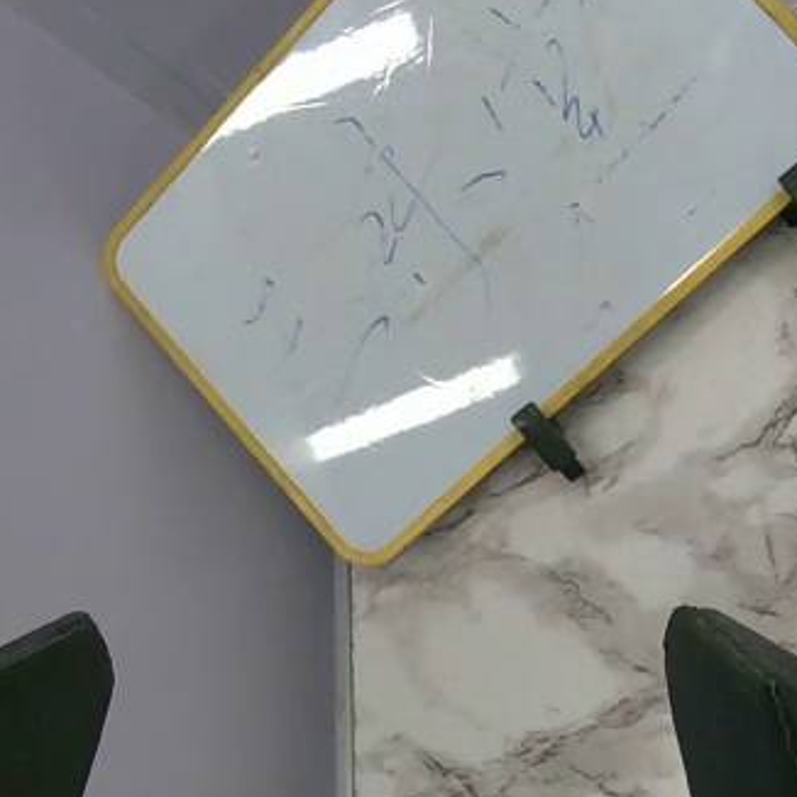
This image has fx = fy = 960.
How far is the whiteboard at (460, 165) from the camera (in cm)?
43.6
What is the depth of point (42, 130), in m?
0.47
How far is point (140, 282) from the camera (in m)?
0.47
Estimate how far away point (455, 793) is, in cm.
42.8
